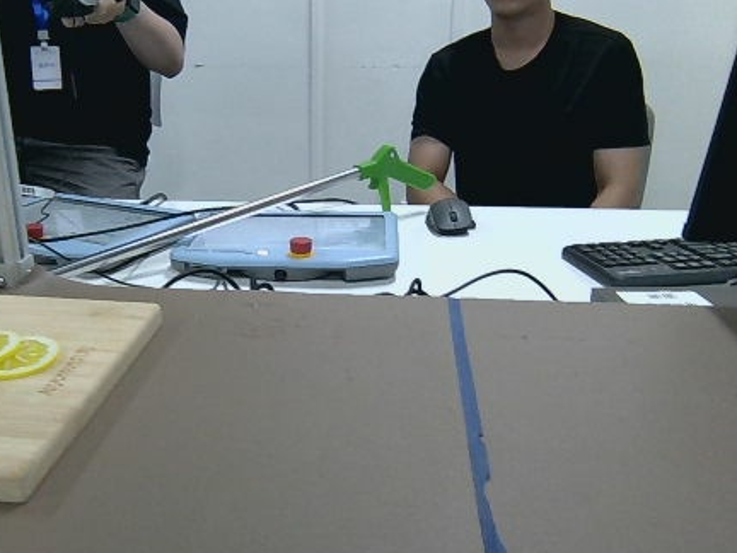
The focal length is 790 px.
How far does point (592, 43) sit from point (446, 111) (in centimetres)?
31.1

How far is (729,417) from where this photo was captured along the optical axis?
506 millimetres

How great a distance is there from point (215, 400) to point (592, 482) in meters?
0.232

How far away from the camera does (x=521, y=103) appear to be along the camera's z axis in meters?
1.632

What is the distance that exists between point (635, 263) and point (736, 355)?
45.6cm

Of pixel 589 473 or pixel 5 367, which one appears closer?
pixel 589 473

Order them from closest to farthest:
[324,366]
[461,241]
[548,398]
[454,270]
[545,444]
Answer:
[545,444] < [548,398] < [324,366] < [454,270] < [461,241]

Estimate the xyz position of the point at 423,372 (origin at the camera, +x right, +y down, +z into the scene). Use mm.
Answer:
(38, 67, 549)

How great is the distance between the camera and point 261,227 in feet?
3.625

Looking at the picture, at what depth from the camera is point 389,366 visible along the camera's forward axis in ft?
1.833

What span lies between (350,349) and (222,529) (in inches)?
8.66

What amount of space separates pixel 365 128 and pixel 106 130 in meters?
1.055

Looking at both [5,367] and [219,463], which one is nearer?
[219,463]

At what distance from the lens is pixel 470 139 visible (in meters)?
1.690

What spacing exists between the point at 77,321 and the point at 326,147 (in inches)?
79.69

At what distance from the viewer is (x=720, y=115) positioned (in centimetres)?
68.4

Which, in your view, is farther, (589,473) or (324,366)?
(324,366)

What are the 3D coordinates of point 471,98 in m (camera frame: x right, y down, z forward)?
(0.212, -0.369, 1.676)

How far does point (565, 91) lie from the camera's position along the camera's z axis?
62.92 inches

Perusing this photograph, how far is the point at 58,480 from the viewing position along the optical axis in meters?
0.412

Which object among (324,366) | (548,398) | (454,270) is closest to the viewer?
(548,398)

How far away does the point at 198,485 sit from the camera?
0.415 metres

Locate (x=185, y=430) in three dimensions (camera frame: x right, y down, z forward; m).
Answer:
(-0.111, 0.093, 0.467)
